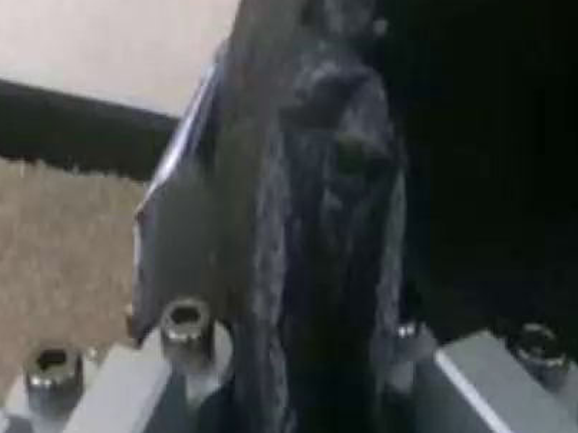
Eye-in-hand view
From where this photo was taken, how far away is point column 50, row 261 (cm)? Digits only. 49.1
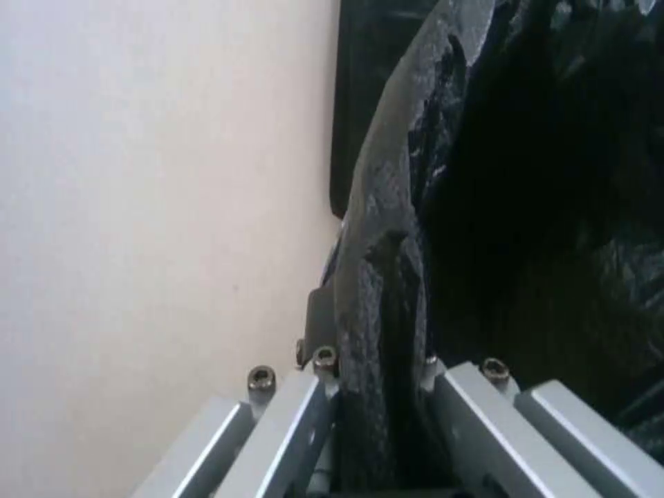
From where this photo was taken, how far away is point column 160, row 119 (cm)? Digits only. 34.9
